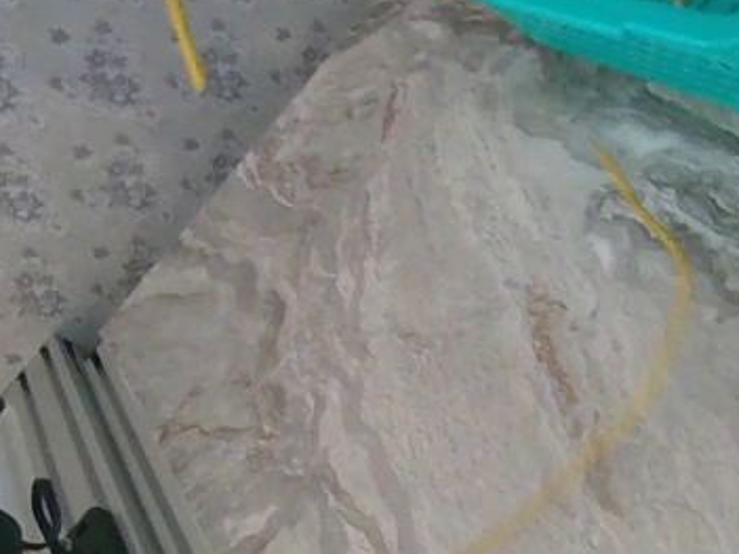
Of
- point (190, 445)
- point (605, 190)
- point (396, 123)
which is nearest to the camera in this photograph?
point (605, 190)

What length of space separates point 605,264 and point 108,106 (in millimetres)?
415

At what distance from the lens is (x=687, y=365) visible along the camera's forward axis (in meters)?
0.332

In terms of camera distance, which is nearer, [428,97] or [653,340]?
[653,340]

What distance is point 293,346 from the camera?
0.489 metres

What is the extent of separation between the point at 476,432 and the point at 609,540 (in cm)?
8.3

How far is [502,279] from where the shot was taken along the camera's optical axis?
1.362ft

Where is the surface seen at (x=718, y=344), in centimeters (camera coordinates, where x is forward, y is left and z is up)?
(32.8, -14.0, -2.7)

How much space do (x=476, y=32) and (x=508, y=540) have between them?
33.0 cm

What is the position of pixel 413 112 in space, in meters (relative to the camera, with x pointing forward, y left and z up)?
(0.532, -0.028, 0.104)

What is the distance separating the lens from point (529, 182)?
1.438 feet

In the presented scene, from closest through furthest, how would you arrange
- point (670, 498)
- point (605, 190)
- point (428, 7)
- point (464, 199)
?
point (670, 498) < point (605, 190) < point (464, 199) < point (428, 7)

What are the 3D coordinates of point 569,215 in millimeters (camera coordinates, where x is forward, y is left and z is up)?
(410, -99, 30)

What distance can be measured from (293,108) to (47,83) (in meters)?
0.179

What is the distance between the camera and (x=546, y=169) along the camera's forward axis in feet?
1.429

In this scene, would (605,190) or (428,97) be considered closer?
(605,190)

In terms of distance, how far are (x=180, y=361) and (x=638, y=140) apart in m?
0.323

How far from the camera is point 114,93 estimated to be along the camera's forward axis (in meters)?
0.630

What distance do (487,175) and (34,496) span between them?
1.131 ft

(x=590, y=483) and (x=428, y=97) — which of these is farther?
(x=428, y=97)

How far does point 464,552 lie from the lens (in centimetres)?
34.9

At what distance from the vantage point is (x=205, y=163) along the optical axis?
0.690 m

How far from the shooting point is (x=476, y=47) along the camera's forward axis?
20.72 inches
